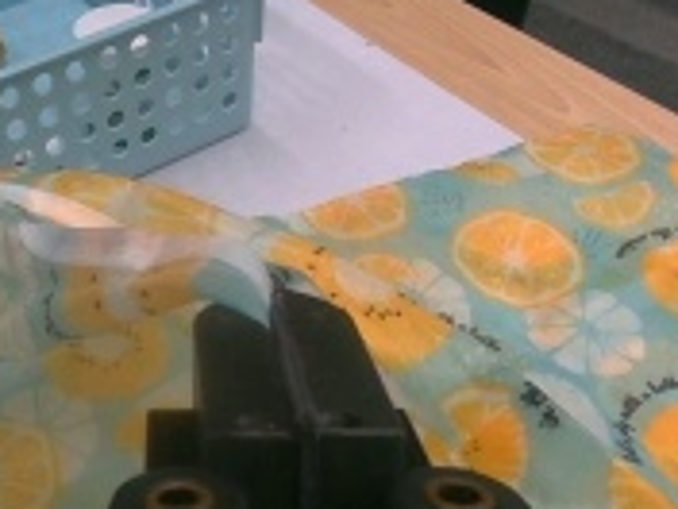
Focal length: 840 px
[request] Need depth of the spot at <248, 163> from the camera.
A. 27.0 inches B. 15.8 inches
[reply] B
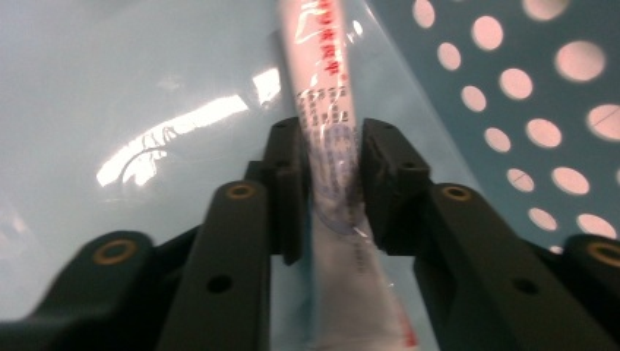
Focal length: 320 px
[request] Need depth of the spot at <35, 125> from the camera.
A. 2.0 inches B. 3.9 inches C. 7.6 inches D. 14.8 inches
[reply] B
